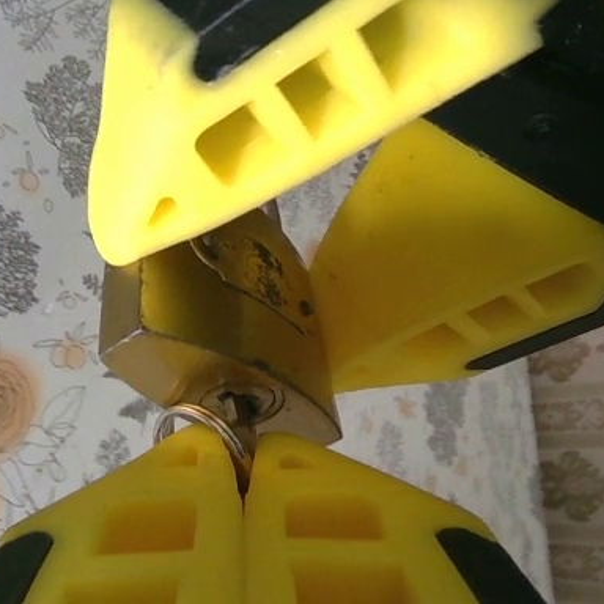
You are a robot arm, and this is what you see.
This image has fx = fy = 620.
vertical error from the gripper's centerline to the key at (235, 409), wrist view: Up by 0.009 m
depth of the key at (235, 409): 0.090 m
